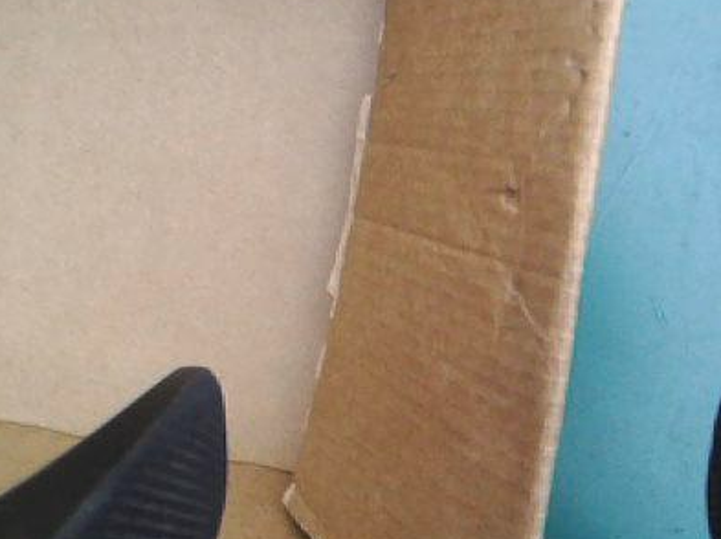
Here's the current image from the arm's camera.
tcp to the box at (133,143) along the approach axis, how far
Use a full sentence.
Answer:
The box at (133,143) lies ahead of the gripper tips, along the gripper axis, by 0.164 m.
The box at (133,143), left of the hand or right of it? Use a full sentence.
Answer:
With respect to the fingers, the box at (133,143) is located on the left.
